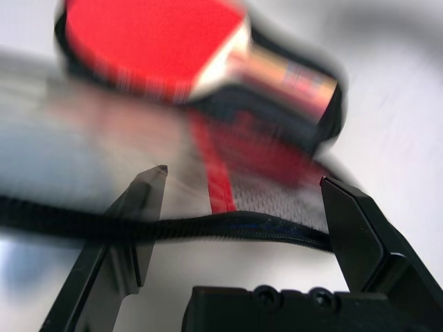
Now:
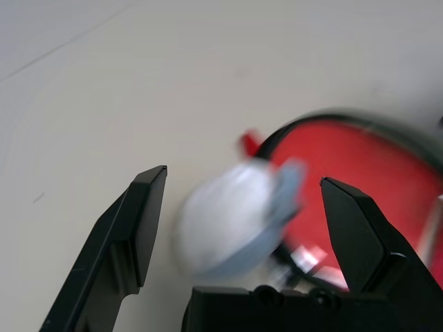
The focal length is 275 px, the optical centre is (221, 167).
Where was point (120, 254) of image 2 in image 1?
on the gripper
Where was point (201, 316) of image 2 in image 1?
on the gripper
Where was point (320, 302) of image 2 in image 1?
on the gripper
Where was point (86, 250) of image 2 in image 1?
on the gripper
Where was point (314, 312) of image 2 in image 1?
on the gripper
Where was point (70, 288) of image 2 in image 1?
on the gripper
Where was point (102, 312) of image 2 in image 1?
on the gripper
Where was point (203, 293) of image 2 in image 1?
on the gripper
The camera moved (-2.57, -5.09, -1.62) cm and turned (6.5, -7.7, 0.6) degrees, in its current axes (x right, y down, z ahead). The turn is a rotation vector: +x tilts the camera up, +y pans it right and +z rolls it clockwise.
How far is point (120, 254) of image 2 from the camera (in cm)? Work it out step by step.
Match in image 1: it moves with the camera, so can't triangulate
Depth by eye ≈ 8.0 cm
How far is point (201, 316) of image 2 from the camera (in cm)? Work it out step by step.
Match in image 1: it moves with the camera, so can't triangulate
Depth by eye ≈ 5.6 cm
